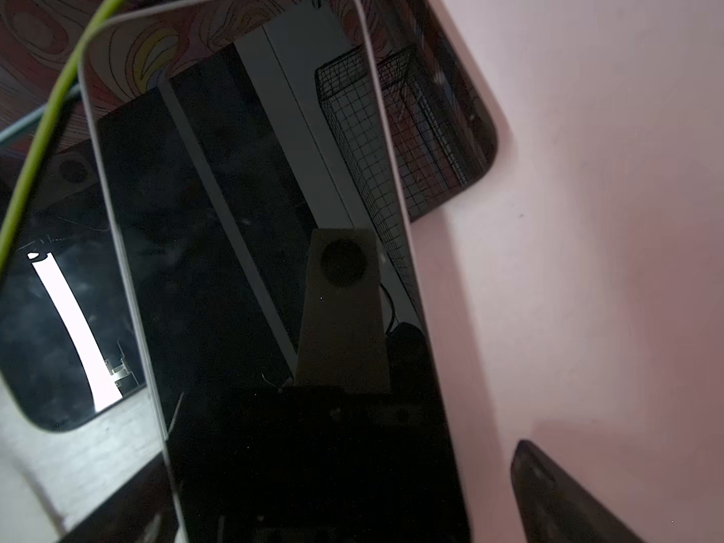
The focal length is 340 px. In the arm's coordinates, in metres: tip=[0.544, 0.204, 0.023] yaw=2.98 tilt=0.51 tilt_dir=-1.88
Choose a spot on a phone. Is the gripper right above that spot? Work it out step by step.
Phone: at (258, 203)
Spot straight below the gripper: (351, 447)
Gap right in the image ≈ -0.027 m
Gap up in the image ≈ 0.068 m
Image right, in the arm's axes = (cos(yaw), sin(yaw)) = (cos(2.98), sin(2.98)) = (-0.987, 0.161)
Image up, in the arm's axes = (-sin(yaw), cos(yaw)) = (-0.161, -0.987)
Move = gap right × image right + gap up × image up = -0.027 × (-0.987, 0.161) + 0.068 × (-0.161, -0.987) = (0.016, -0.071) m
Goal = tip + move = (0.544, 0.204) + (0.016, -0.071) = (0.560, 0.133) m
Distance to move = √(0.016² + (-0.071)²) = 0.073 m
Lined up (within 0.02 m)? 0.073 ≥ 0.02, so no
